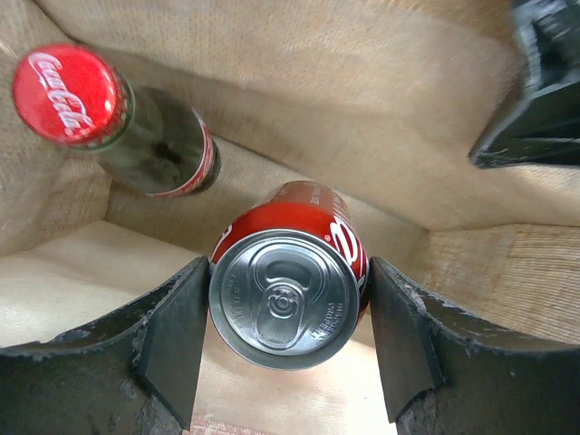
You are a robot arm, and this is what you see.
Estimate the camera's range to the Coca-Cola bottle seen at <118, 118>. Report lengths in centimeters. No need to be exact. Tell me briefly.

Measured from the camera, the Coca-Cola bottle seen at <118, 118> is 10 cm away.

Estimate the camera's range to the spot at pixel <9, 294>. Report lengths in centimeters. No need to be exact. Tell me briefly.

Measured from the camera, the spot at pixel <9, 294> is 17 cm away.

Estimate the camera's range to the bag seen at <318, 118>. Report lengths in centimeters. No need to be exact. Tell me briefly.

Measured from the camera, the bag seen at <318, 118> is 23 cm away.

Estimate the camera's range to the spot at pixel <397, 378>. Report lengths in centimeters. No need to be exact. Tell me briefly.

Measured from the camera, the spot at pixel <397, 378> is 10 cm away.

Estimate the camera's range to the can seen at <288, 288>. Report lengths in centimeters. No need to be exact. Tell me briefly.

Measured from the camera, the can seen at <288, 288> is 12 cm away.

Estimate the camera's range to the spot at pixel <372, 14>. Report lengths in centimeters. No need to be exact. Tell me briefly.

Measured from the camera, the spot at pixel <372, 14> is 14 cm away.

